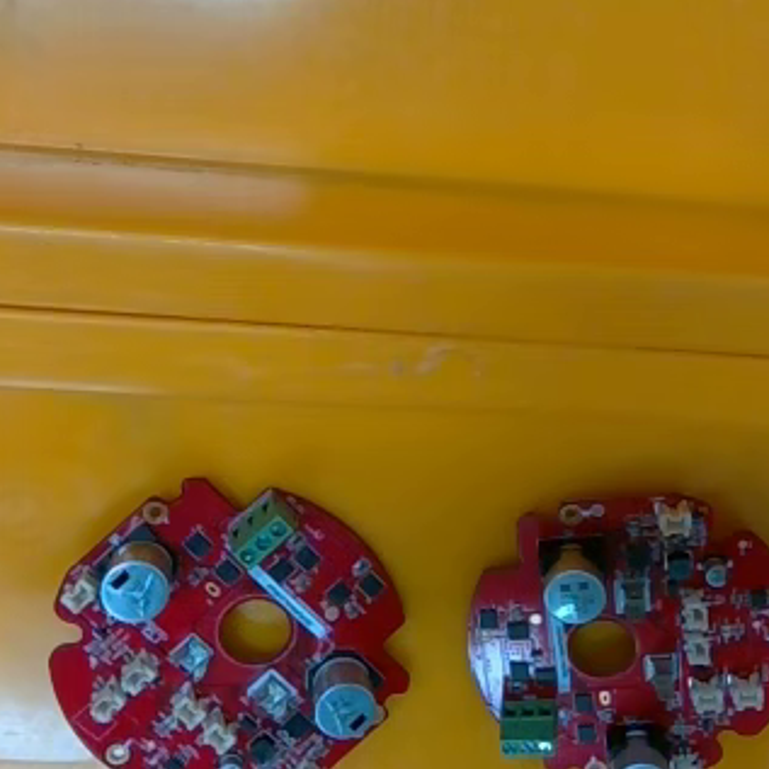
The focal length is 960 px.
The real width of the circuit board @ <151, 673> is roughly 91 mm.
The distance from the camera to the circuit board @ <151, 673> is 250 mm.
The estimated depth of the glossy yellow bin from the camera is 222 mm.
